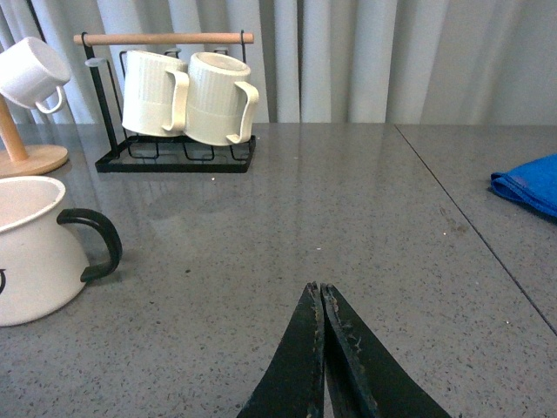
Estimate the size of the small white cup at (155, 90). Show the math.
Actual span ≈ 10.0 cm
Edge pixels: (153, 135), (158, 54)
Apparent span = √((158 - 153)² + (135 - 54)²) = 81 px
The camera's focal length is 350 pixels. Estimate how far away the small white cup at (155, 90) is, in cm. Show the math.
Depth = focal length · actual span / apparent span = 350 · 10.0 / 81 = 43.2 cm
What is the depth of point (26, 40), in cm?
45.5
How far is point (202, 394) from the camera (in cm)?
21.6
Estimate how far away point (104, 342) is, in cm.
24.9
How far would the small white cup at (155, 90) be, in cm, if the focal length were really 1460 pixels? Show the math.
Depth = focal length · actual span / apparent span = 1460 · 10.0 / 81 = 180.2 cm
